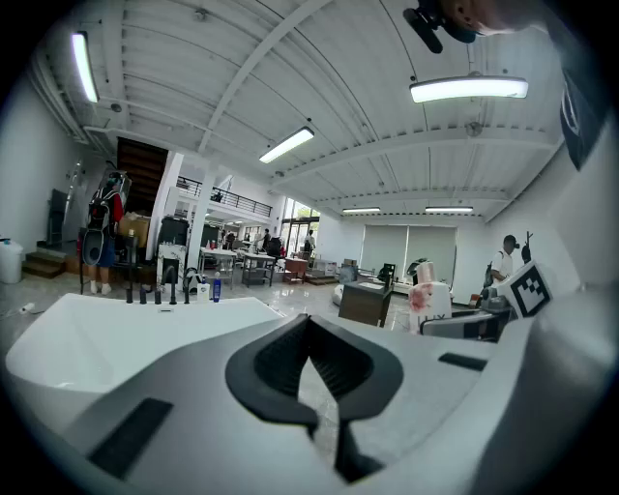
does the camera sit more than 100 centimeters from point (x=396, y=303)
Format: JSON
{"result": true}
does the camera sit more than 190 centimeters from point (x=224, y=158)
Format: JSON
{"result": true}
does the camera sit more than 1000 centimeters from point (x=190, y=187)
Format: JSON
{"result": false}
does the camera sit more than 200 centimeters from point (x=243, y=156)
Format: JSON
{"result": true}
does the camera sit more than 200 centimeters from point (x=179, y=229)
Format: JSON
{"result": true}
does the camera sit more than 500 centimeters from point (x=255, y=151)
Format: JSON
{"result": false}
